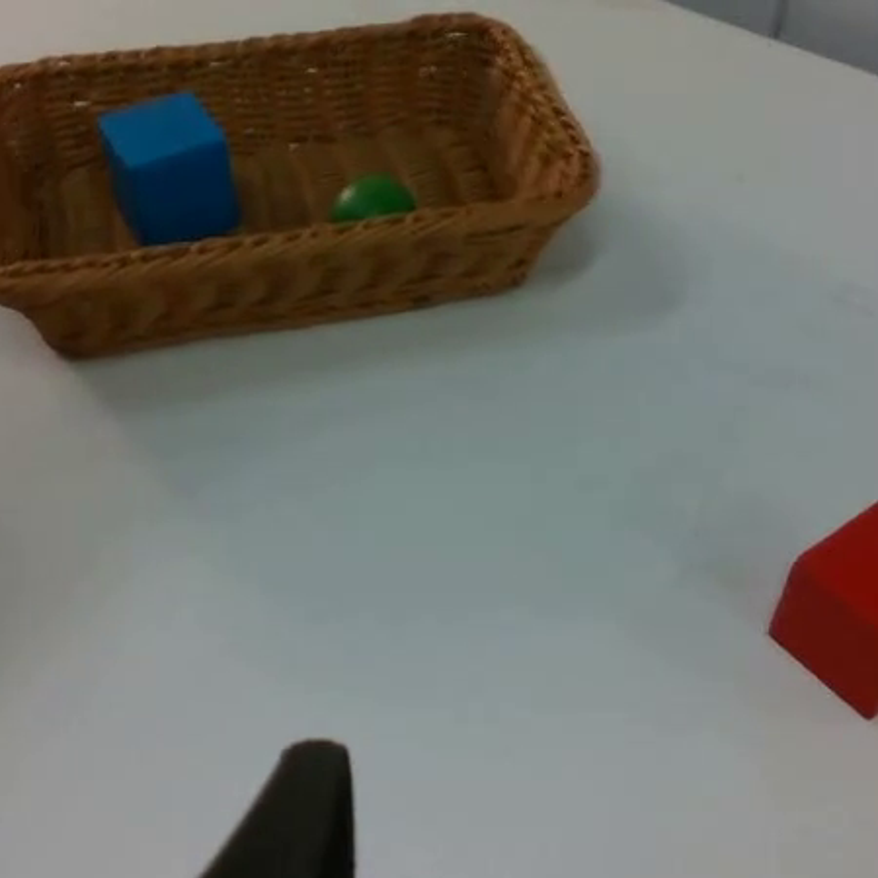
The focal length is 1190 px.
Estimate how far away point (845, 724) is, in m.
0.437
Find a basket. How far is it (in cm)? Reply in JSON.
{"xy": [441, 102], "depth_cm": 66.9}
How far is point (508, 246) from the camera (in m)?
0.559
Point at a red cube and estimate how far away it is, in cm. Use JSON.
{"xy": [877, 605], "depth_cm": 41.1}
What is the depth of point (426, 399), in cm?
55.0
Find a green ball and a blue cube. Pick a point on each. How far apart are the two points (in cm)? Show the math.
Green ball: at (373, 196), depth ≈ 56.5 cm
Blue cube: at (164, 147), depth ≈ 56.7 cm
Offset in the image plane ≈ 10.2 cm
Depth offset = 56.7 − 56.5 = 0.2 cm
Total distance = √(offset in the image plane² + depth offset²) = √(10.2² + 0.2²) = 10.2 cm
